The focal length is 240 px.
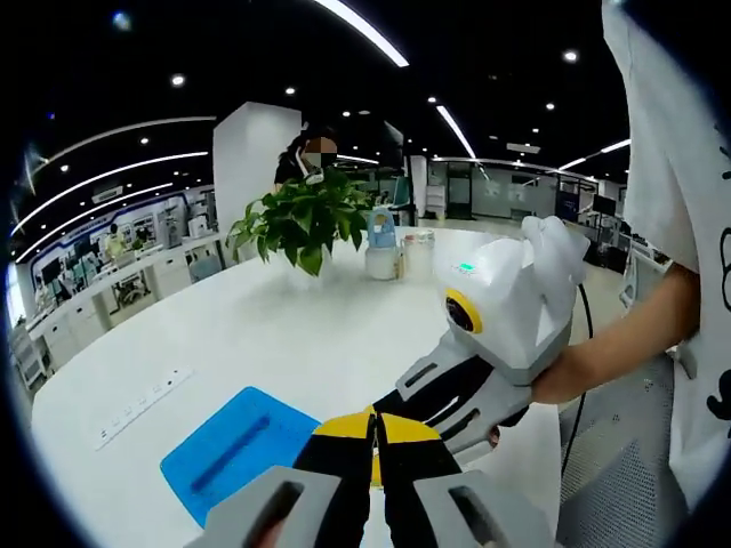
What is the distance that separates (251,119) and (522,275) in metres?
3.355

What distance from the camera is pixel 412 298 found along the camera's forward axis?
1.929 ft

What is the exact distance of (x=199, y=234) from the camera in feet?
8.383

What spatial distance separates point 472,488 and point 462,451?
0.256ft

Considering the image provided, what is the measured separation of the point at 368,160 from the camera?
450.3cm

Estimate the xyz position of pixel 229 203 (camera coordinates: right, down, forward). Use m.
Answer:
(-2.025, -1.230, 2.693)

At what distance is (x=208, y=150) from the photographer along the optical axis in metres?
2.988

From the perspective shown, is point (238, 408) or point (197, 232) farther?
point (197, 232)

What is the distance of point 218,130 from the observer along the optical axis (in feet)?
7.444

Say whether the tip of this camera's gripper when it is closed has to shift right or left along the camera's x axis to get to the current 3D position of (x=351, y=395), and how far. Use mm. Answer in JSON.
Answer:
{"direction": "left", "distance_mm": 39}

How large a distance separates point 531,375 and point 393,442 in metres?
0.079

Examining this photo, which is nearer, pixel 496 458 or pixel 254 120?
pixel 496 458

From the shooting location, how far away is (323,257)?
0.609 metres

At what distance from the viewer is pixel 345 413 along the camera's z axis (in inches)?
11.20

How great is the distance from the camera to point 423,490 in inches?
1.90

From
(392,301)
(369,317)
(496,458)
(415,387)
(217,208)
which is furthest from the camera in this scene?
(217,208)

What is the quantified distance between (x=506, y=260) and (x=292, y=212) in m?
0.503

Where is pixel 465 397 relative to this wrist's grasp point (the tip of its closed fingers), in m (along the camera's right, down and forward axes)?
(0.053, 0.008, 0.021)

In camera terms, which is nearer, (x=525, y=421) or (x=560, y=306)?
(x=560, y=306)

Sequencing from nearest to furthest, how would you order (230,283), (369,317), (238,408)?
(238,408)
(369,317)
(230,283)

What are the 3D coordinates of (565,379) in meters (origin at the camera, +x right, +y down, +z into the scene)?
(0.126, 0.057, 0.116)

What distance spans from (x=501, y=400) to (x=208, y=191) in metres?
5.335

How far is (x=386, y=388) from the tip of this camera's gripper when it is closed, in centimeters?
22.3

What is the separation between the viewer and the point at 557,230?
0.299 ft

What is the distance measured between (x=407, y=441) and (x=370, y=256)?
0.649 metres

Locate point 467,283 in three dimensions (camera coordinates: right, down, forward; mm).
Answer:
(44, -5, 111)

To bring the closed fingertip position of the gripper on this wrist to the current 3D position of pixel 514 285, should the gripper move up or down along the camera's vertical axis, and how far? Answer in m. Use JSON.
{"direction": "up", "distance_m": 0.062}
